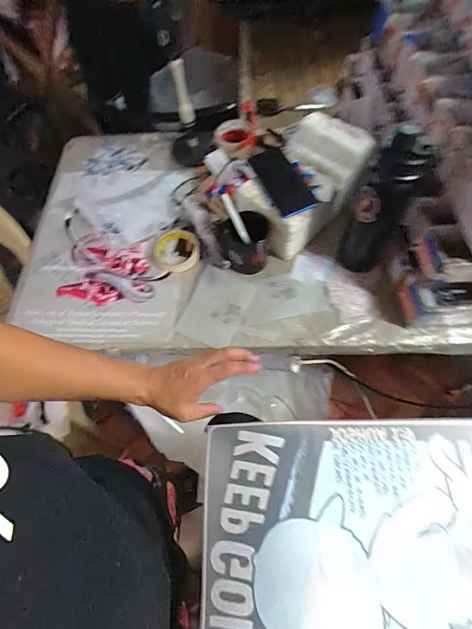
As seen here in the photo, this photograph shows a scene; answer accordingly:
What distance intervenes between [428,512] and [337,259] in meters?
0.469

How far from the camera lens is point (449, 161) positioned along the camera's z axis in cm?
51.2

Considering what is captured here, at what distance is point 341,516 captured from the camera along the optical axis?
15.28 inches

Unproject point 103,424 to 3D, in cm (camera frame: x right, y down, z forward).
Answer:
(-48.5, 40.5, 127.2)

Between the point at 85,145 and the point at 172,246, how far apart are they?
448 millimetres

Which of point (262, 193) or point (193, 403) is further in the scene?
point (262, 193)

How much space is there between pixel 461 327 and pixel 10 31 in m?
2.719

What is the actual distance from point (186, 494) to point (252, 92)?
1.306 meters

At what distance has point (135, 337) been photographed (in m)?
0.643

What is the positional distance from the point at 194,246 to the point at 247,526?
0.530 meters

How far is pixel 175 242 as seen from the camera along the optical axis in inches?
29.50

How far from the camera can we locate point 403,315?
0.635 m

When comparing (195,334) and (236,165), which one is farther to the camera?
(236,165)

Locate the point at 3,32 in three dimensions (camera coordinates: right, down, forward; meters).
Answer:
(-1.348, -1.634, 2.007)

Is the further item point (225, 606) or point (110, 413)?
point (110, 413)

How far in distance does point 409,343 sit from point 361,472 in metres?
0.306

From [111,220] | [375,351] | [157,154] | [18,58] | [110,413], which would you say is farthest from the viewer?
[18,58]

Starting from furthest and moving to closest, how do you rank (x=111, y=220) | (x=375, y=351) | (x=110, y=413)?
1. (x=110, y=413)
2. (x=111, y=220)
3. (x=375, y=351)

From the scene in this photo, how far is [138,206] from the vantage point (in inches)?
31.62

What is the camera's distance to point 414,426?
16.96 inches

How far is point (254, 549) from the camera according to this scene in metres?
0.385

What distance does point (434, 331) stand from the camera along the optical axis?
62.7 centimetres

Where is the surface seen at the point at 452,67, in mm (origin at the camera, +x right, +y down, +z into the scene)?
(370, -421, 590)
